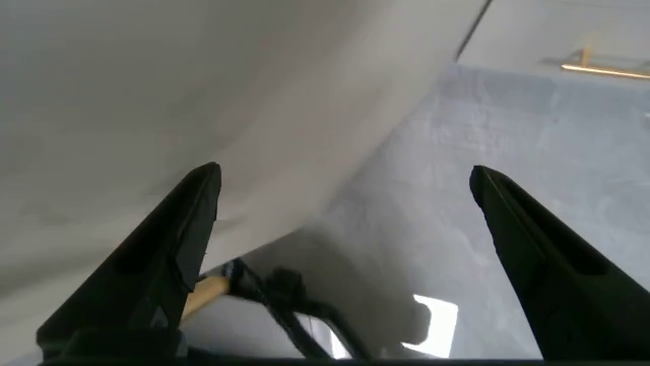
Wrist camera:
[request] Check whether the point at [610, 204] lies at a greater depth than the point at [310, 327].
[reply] yes
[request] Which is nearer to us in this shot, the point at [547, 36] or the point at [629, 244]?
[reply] point at [547, 36]
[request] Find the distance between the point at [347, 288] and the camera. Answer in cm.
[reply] 72.7
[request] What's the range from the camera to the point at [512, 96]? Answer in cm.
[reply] 68.3
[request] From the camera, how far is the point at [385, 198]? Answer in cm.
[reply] 71.9
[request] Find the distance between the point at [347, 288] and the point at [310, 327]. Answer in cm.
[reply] 24.4
